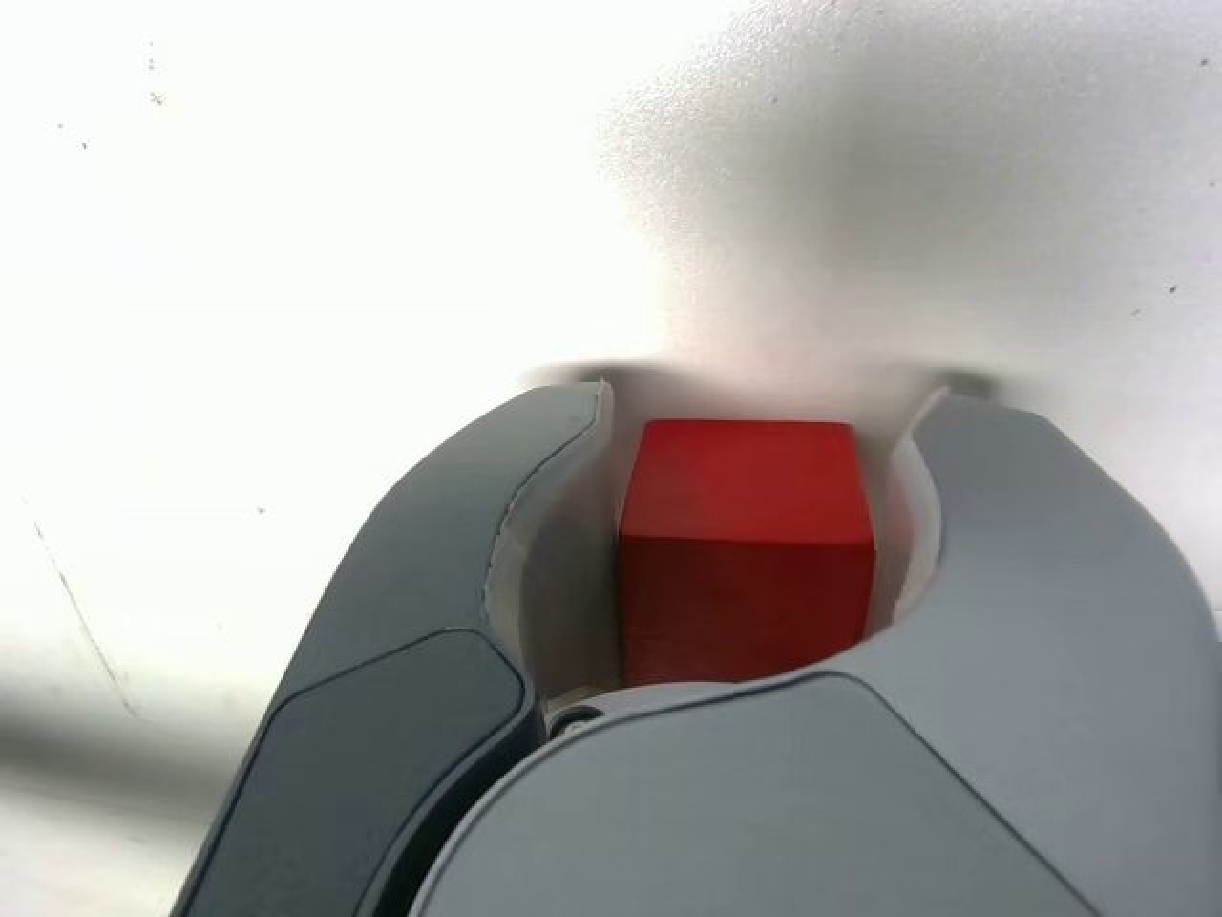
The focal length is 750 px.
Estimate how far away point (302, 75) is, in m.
0.13
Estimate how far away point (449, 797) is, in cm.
6.2
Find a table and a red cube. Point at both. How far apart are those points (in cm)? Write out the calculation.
Table: pixel (287, 249), depth ≈ 14.5 cm
Red cube: pixel (743, 543), depth ≈ 11.3 cm
Offset across the image ≈ 9.9 cm
Depth offset = 14.5 - 11.3 = 3.2 cm
Distance = √(offset across the image² + depth offset²) = √(9.9² + 3.2²) = 10.4 cm
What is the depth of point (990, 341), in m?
0.13
